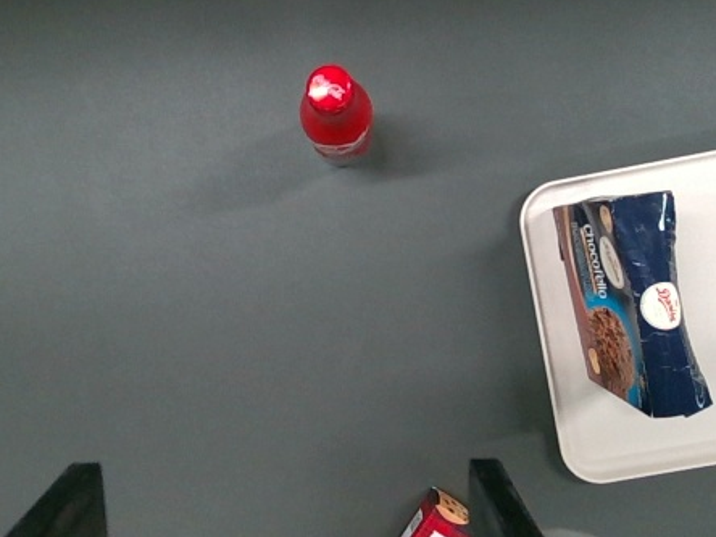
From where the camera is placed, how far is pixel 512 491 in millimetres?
131

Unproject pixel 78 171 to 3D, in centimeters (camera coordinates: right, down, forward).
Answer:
(-22.7, -7.8, 49.4)

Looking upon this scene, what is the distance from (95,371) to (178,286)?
0.321 ft

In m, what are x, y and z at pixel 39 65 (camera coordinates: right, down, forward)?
(-0.260, -0.166, 0.493)

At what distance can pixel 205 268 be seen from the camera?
0.498 m

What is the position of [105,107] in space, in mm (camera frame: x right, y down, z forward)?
(-205, -131, 494)

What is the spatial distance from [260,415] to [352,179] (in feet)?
0.671

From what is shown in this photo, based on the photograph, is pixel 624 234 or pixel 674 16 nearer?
pixel 624 234

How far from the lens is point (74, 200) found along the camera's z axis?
1.621 ft

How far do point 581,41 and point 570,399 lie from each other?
0.283 metres

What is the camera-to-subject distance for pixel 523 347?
509mm

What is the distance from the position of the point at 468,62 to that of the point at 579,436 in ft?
1.017

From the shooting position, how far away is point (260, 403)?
1.661 ft

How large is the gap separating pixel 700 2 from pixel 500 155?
195 millimetres

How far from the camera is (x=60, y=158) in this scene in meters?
0.494

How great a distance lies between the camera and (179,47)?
49.4 centimetres

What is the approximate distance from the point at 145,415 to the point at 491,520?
1.418 feet

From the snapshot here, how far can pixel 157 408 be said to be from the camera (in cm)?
50.3

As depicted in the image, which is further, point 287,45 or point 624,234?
point 287,45

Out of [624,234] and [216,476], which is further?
[216,476]

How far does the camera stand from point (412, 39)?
49.6cm
